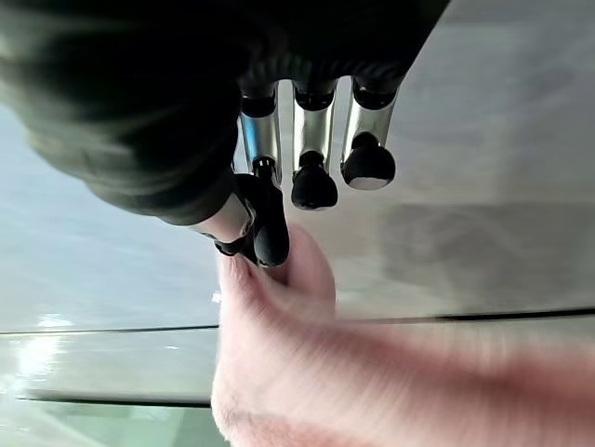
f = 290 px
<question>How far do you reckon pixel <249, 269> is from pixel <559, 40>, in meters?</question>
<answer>0.239 m</answer>
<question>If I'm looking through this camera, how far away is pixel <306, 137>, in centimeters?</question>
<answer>13.7 cm</answer>
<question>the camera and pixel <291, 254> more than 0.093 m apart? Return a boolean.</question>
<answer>True</answer>
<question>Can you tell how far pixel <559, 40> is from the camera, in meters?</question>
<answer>0.178 m</answer>
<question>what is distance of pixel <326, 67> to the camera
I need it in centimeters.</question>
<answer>9.0 cm</answer>
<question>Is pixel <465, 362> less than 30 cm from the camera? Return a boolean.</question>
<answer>True</answer>
